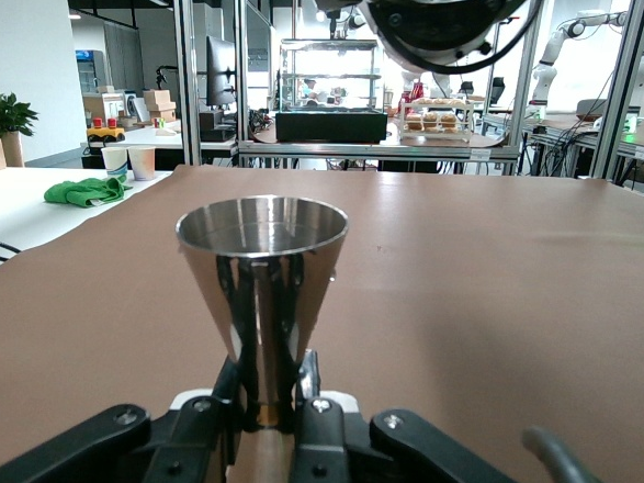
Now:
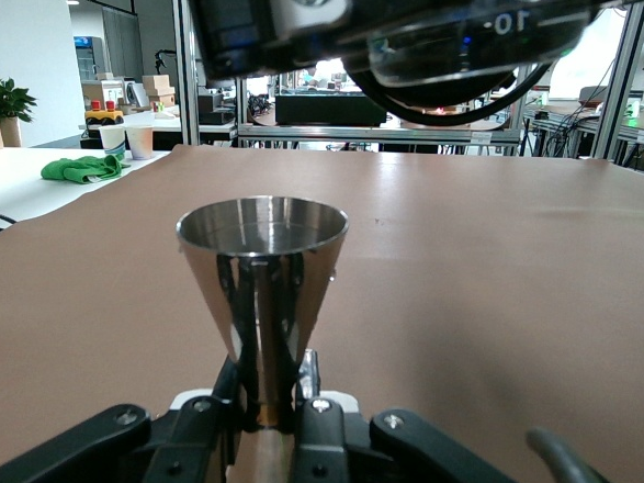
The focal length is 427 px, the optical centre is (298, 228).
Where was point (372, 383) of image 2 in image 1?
hidden
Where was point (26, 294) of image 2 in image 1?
[32, 331]
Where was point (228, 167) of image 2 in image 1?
[230, 188]
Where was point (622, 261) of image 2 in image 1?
[622, 292]
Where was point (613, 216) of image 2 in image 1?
[613, 242]
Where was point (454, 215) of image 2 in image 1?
[455, 241]
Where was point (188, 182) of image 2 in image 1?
[190, 206]
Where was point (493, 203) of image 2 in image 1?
[493, 228]
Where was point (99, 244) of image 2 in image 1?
[103, 275]
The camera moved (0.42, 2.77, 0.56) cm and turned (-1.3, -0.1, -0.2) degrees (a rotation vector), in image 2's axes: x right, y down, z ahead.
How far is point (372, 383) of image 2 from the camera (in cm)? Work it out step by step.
Same point in image 1: hidden, so can't triangulate
Estimated depth: about 31.4 cm
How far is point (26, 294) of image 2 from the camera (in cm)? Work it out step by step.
Same point in image 1: (32, 331)
Lens distortion: small
Corrected for the turn = (32, 331) rotated by (1.3, 0.1, 0.2) degrees = (34, 320)
Shift in y = 320 - 294 = 26 px
Pixels from centre = 320 - 228 = 92 px
Depth = (focal length * move down - pixels from centre * move ahead) / shift = (427 * 2.77 - 92 * 0.56) / 26 = (1182.79 - 51.52) / 26 = 1131.27 / 26 = 43.5 cm
